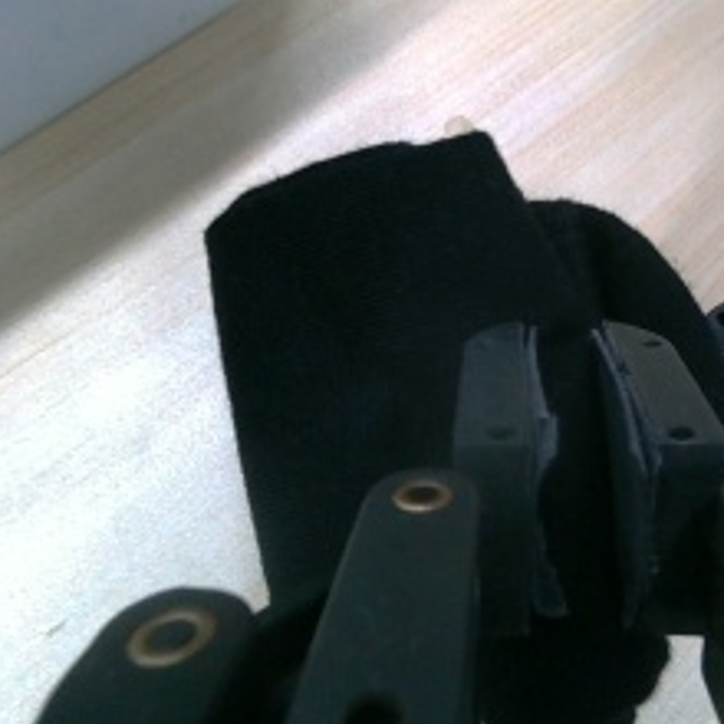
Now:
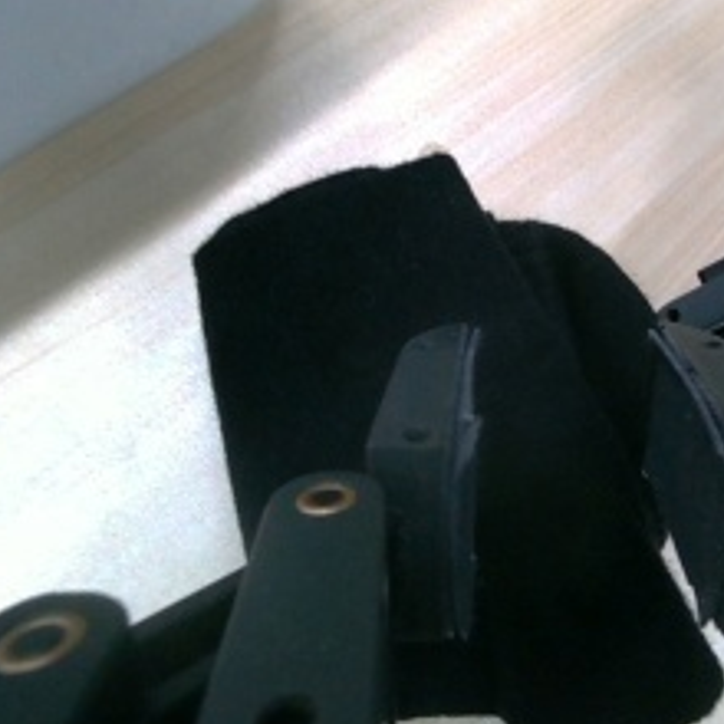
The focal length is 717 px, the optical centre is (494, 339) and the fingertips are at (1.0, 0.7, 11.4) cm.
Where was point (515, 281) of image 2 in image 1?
[551, 265]
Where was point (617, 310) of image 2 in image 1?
[656, 299]
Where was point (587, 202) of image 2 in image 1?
[623, 177]
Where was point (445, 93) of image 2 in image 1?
[472, 63]
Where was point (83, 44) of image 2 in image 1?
[86, 15]
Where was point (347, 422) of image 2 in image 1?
[373, 411]
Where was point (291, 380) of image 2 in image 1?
[308, 368]
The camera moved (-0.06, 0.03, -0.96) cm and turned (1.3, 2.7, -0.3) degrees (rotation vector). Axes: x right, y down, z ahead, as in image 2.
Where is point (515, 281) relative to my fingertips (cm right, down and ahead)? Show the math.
Same point in image 1: (551, 265)
Lens distortion: small
With the camera's turn undone = (551, 265) rotated by (-1.3, -2.7, 0.3) degrees = (517, 282)
Disparity in x = 517 - 515 = 2 px, too small to triangulate
Estimated depth ~ 14.7 cm
Right of the camera = (x - centre x) * depth / focal length = (515 - 494) * 14.7 / 717 = 0.4 cm
Down from the camera = (y - centre y) * depth / focal length = (281 - 339) * 14.7 / 717 = -1.2 cm
Offset = (right, down, depth) - fingertips = (0.4, -1.2, 14.7) - (1.0, 0.7, 11.4) = (-0.6, -1.9, 3.3) cm
Between the fingers? no
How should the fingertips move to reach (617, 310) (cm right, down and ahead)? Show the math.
Same point in image 1: (656, 299)
Lens distortion: small
With the camera's turn undone = (656, 299) rotated by (-1.3, -2.7, 0.3) degrees = (621, 316)
Disparity in y = 316 - 310 = 6 px, too small to triangulate
Estimated depth ~ 14.1 cm
Right of the camera = (x - centre x) * depth / focal length = (617 - 494) * 14.1 / 717 = 2.4 cm
Down from the camera = (y - centre y) * depth / focal length = (310 - 339) * 14.1 / 717 = -0.6 cm
Offset = (right, down, depth) - fingertips = (2.4, -0.6, 14.1) - (1.0, 0.7, 11.4) = (1.4, -1.3, 2.7) cm
Between the fingers? no
